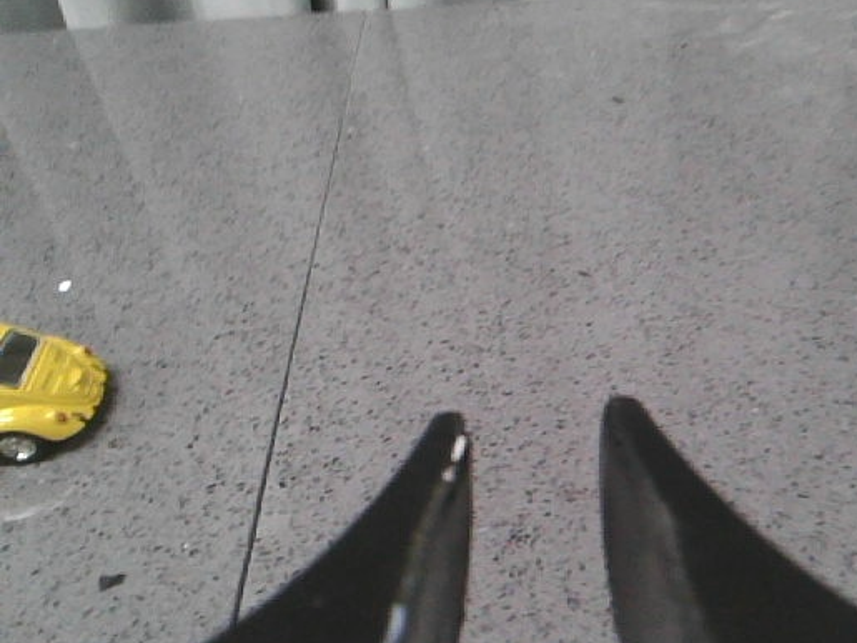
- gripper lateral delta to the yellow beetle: left 170 mm
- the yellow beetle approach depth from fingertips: 155 mm
